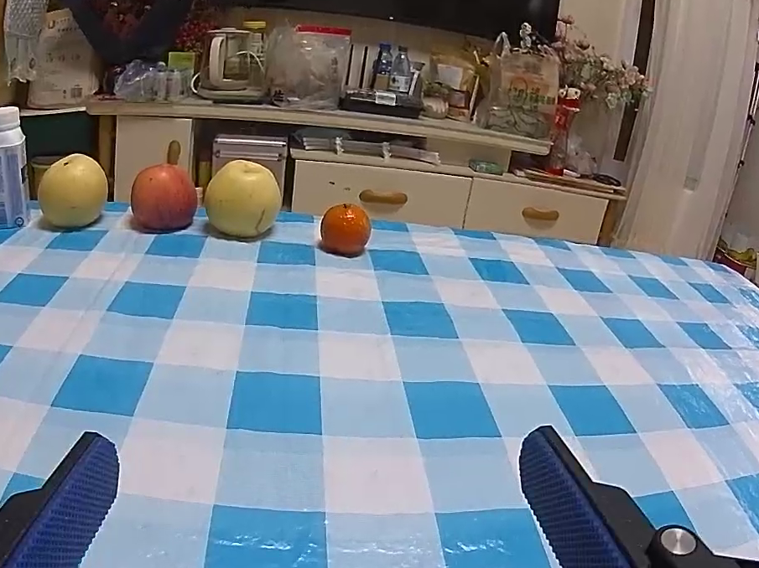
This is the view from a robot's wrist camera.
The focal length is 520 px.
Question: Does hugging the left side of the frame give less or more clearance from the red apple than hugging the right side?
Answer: Less.

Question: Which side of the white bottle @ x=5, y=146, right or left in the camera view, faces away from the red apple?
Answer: Left.

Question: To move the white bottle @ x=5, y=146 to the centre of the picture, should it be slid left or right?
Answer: Right.

